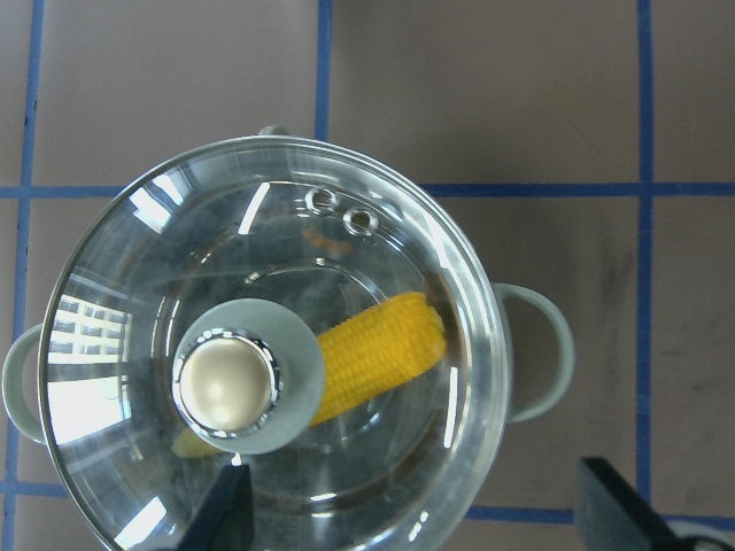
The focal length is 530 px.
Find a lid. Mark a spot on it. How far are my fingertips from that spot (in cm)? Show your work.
Where the fingertips would meet: pixel (410, 471), depth: about 16.0 cm
Lid: pixel (379, 288), depth: about 36.1 cm
Ahead = object depth - fingertip depth = 36.1 - 16.0 = 20.1 cm
Right of the fingertips: about -0.7 cm
Down from the fingertips: about -4.9 cm
Straight-line distance = sqrt(ahead^2 + right^2 + down^2) = sqrt(20.1^2 + (-0.7)^2 + (-4.9)^2) = 20.7 cm
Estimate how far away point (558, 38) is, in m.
0.396
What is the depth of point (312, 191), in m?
0.298
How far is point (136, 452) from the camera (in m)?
0.303
